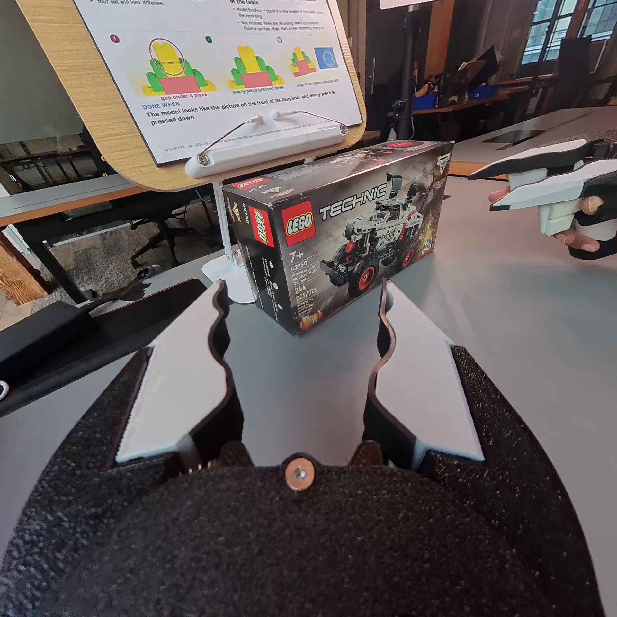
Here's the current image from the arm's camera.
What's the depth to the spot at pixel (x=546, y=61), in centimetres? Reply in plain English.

The range from the camera to the spot at pixel (x=546, y=61) is 368.1 centimetres.

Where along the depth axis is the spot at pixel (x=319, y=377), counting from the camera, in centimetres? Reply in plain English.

The spot at pixel (x=319, y=377) lies at roughly 23.6 centimetres from the camera.

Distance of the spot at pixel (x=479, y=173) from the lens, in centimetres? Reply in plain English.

Seen from the camera, the spot at pixel (x=479, y=173) lies at a depth of 30.3 centimetres.

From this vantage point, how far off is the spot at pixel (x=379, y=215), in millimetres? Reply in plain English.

Along the camera's viewing axis, the spot at pixel (x=379, y=215) is 272 millimetres out.

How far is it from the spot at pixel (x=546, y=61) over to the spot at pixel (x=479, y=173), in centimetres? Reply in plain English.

distance from the spot at pixel (x=546, y=61) to the spot at pixel (x=479, y=173) is roughly 573.2 centimetres

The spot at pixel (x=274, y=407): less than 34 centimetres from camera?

Yes.

